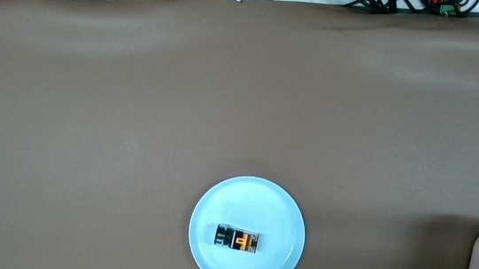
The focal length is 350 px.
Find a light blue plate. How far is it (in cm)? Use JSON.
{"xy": [250, 204], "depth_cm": 56.9}
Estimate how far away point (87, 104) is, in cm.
58.8
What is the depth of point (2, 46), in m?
0.60
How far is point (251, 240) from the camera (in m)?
0.54
